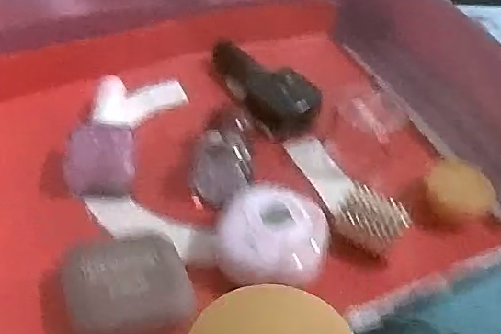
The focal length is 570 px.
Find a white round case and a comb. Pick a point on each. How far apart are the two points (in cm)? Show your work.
White round case: at (273, 236), depth ≈ 22.8 cm
Comb: at (370, 217), depth ≈ 25.1 cm
Offset in the image plane ≈ 4.4 cm
Depth offset = 25.1 − 22.8 = 2.3 cm
Straight-line distance = √(offset in the image plane² + depth offset²) = √(4.4² + 2.3²) = 5.0 cm
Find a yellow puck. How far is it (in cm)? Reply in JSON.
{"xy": [459, 190], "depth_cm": 27.6}
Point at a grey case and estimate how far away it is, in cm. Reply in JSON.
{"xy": [123, 291], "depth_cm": 20.4}
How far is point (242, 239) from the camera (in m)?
0.226
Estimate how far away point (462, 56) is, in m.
0.317
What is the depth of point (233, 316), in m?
0.118
